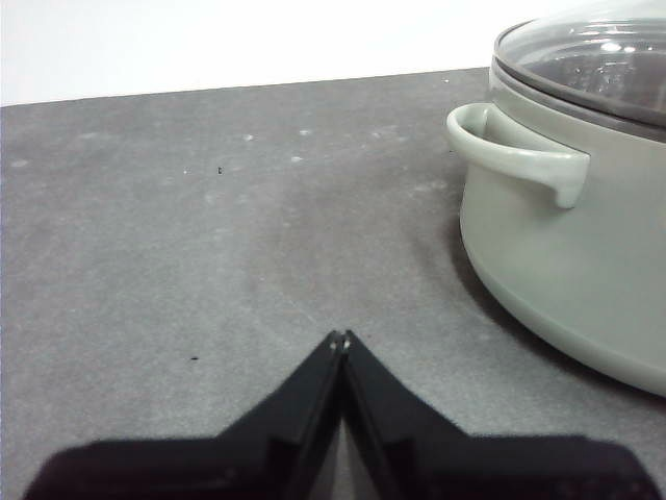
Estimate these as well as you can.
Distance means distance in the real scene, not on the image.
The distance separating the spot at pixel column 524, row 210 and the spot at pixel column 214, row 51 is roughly 58.3 cm.
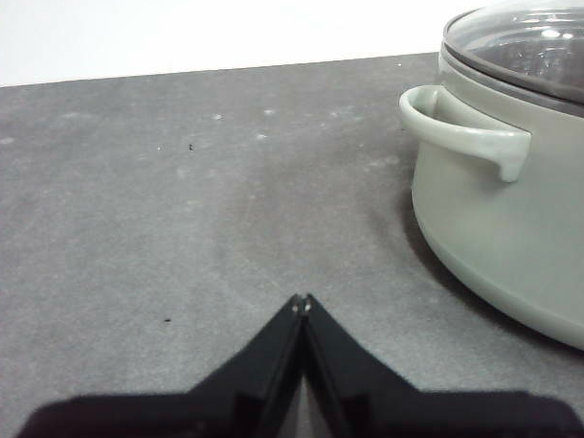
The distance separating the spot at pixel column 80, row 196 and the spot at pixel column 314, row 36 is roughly 46.9 cm.
